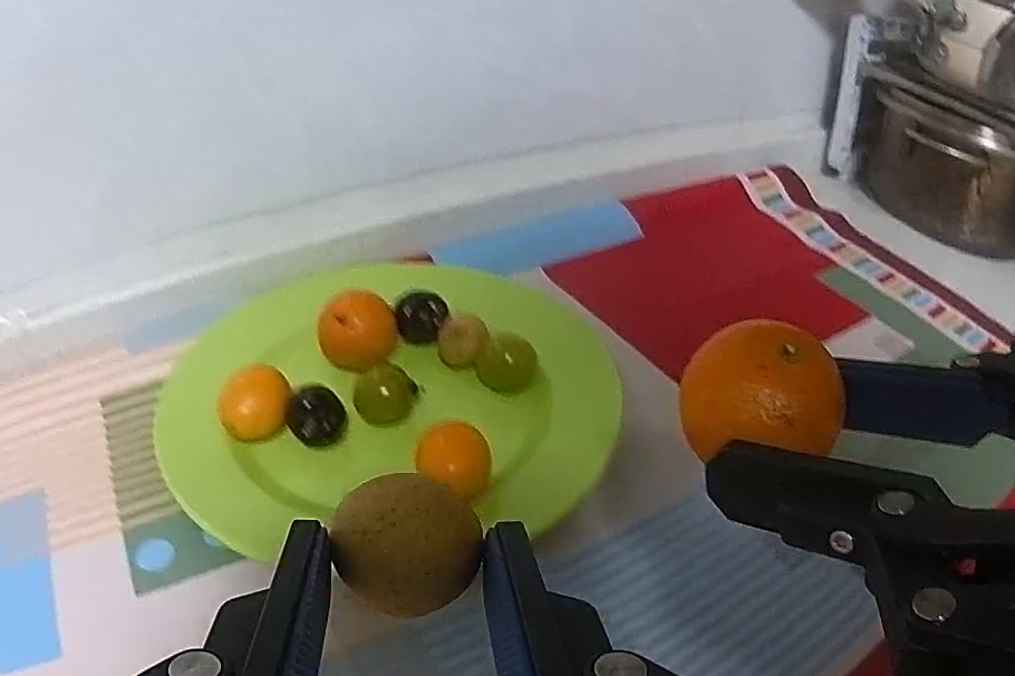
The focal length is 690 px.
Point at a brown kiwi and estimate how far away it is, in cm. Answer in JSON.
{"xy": [404, 538], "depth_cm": 11.5}
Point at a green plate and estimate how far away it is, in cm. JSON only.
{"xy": [553, 433], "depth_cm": 29.8}
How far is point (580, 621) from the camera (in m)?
0.089
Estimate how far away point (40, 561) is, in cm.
26.6
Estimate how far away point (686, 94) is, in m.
0.470
